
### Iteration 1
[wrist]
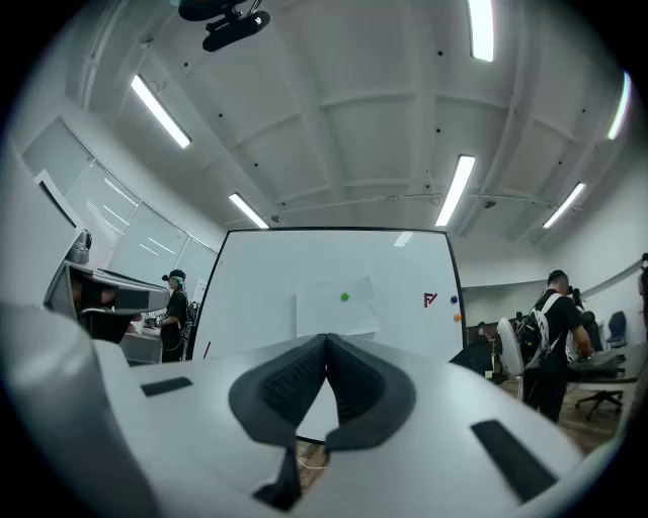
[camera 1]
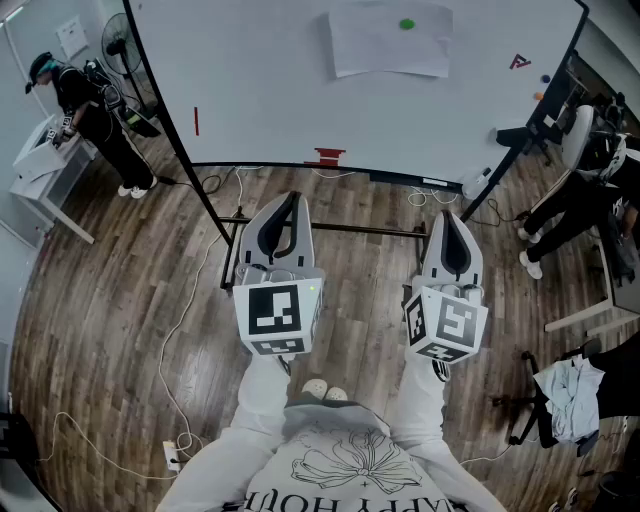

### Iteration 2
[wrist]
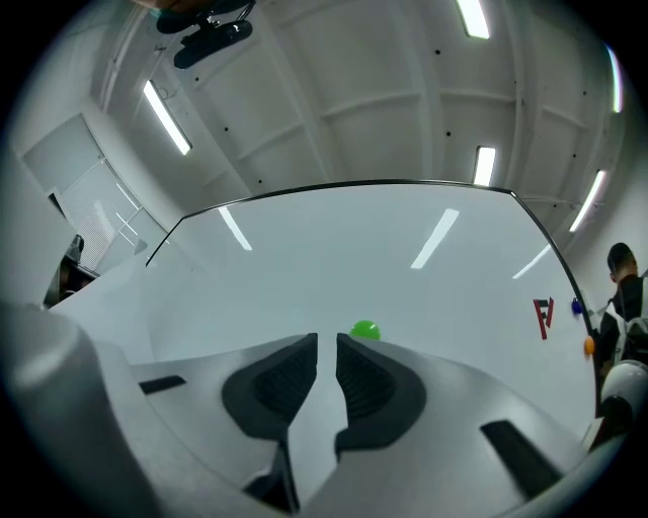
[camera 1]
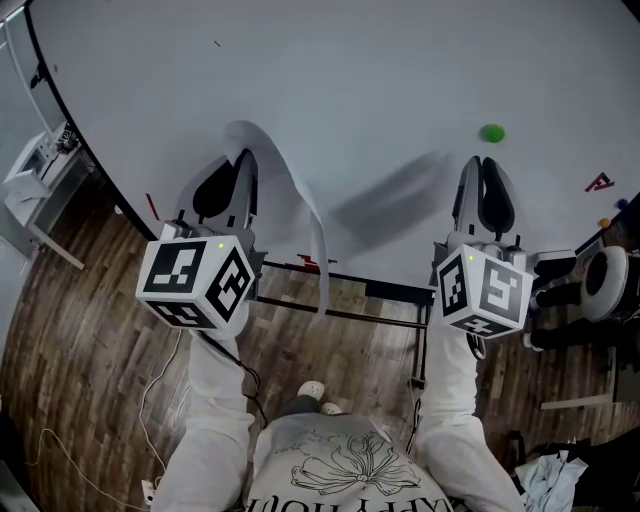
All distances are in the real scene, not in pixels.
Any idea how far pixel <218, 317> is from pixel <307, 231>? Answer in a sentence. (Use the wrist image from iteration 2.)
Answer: That's roughly 20 centimeters.
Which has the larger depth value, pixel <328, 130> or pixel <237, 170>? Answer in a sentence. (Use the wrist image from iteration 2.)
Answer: Pixel <237, 170> is more distant.
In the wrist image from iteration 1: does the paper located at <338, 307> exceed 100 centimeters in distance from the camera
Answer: no
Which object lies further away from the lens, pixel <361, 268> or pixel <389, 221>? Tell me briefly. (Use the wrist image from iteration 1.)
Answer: Pixel <389, 221>, I'd say.
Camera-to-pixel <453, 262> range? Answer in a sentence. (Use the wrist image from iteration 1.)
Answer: It's about 58 centimeters away.
